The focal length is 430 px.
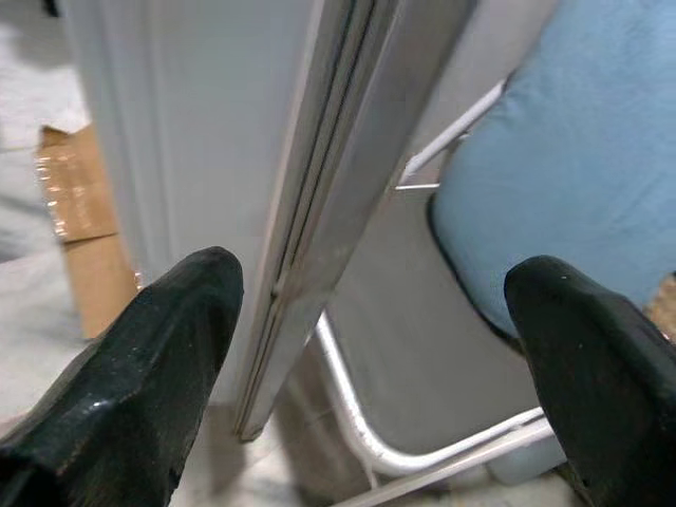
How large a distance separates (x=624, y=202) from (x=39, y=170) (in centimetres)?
112.8

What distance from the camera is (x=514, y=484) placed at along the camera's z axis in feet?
2.802

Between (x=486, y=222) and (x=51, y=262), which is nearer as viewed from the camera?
(x=486, y=222)

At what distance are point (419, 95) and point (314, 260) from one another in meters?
0.121

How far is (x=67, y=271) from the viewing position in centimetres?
86.4

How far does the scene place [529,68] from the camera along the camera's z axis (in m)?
0.519

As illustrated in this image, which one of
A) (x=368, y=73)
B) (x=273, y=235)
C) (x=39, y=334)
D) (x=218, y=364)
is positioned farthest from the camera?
(x=39, y=334)

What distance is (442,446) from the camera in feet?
1.509

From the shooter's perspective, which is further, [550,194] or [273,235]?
[550,194]

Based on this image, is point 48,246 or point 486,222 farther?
point 48,246

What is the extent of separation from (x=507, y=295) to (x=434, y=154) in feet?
1.973

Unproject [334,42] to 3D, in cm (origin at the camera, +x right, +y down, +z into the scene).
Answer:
(-0.2, -6.8, 14.1)

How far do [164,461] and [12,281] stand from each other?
0.978 metres

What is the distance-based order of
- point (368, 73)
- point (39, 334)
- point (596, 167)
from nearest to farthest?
point (368, 73) < point (596, 167) < point (39, 334)

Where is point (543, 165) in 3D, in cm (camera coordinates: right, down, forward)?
(23.5, -9.8, 49.7)

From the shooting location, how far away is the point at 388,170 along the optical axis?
184mm

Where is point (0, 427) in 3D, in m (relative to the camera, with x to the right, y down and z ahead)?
(-0.547, 0.285, 0.691)

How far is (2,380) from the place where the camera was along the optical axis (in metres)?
0.736

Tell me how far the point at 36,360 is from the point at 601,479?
92.6 centimetres

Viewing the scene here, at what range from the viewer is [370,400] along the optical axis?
0.465 metres

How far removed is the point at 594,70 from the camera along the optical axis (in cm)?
46.2

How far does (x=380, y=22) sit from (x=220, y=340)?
10.6cm

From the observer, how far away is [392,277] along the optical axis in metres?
0.568
